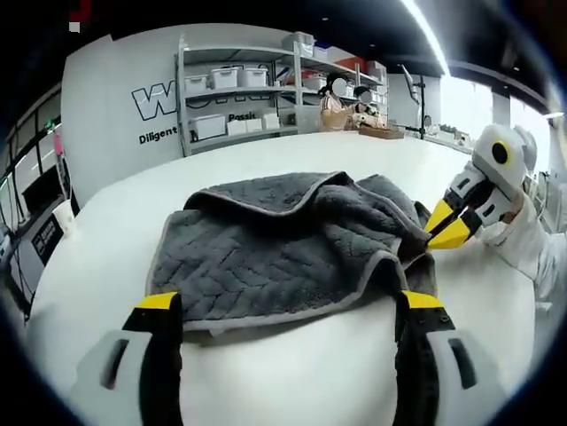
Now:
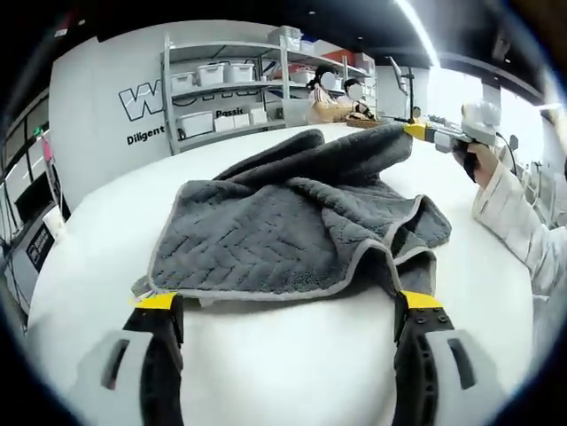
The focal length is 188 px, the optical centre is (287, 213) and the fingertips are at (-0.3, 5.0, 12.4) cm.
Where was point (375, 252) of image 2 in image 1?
[388, 263]
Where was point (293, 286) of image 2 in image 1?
[307, 303]
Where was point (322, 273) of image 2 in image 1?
[332, 287]
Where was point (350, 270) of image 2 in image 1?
[362, 282]
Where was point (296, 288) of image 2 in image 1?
[310, 305]
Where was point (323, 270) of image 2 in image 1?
[333, 284]
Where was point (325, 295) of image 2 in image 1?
[339, 309]
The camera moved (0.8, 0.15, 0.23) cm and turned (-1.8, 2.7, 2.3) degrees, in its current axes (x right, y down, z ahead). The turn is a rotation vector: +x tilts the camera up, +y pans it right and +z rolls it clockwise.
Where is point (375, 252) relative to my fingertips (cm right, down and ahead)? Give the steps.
In image 1: (388, 263)
Lens distortion: too large to triangulate
Depth ≈ 13.7 cm
Right of the camera ≈ 7.1 cm
Down from the camera ≈ 3.2 cm
Offset = (right, down, depth) - fingertips = (7.1, 3.2, 13.7) - (-0.3, 5.0, 12.4) = (7.4, -1.8, 1.3) cm
Between the fingers? no
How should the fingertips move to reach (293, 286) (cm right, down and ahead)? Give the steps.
In image 1: (307, 303)
Lens distortion: small
Corrected for the turn = (307, 303) rotated by (1.8, -2.7, -2.3) degrees = (301, 295)
Shift in y = 295 - 286 = 9 px, too small to triangulate
Depth ≈ 14.3 cm
Right of the camera ≈ 0.5 cm
Down from the camera ≈ 5.9 cm
Offset = (right, down, depth) - fingertips = (0.5, 5.9, 14.3) - (-0.3, 5.0, 12.4) = (0.8, 0.9, 1.9) cm
Between the fingers? no
